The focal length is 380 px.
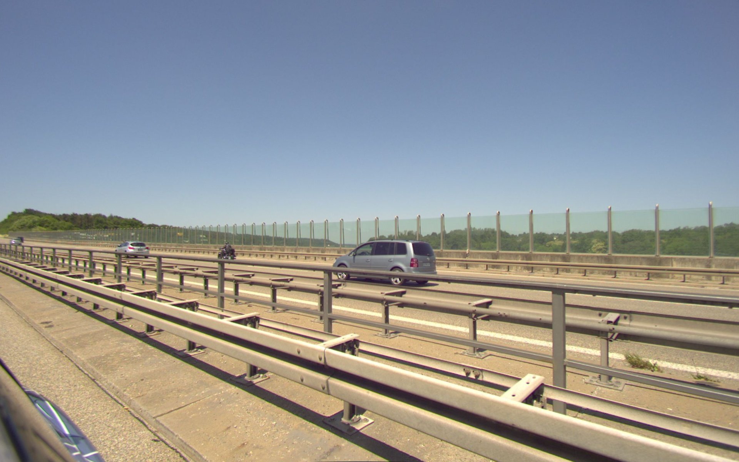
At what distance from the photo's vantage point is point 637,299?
11.3 m

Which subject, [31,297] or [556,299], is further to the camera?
[556,299]

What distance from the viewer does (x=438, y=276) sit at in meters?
12.3

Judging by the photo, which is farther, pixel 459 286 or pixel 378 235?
pixel 378 235

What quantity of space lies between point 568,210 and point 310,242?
21977mm

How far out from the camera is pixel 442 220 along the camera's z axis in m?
26.7

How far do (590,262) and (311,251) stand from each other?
2282 centimetres

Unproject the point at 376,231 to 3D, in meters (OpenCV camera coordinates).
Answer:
(1.01, 0.15, 30.68)

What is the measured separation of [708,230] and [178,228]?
5766cm

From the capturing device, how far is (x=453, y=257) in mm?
12199

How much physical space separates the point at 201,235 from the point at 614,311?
49682mm

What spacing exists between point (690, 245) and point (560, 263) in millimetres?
5675

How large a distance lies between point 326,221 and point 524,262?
18295 millimetres

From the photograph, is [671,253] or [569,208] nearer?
[671,253]

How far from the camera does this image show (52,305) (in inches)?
315

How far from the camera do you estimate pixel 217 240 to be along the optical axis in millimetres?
48052

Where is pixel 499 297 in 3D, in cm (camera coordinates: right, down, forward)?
(400, 193, 1130)

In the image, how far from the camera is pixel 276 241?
4013cm

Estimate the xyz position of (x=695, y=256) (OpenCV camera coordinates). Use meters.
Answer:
(15.42, 1.20, 17.83)

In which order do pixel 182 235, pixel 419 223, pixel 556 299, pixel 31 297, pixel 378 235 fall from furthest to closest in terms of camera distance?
pixel 182 235 → pixel 378 235 → pixel 419 223 → pixel 556 299 → pixel 31 297

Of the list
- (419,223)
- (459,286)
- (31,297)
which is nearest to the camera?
(31,297)

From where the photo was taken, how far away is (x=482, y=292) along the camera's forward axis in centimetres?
1261

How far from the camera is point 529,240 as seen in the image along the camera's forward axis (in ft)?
74.8
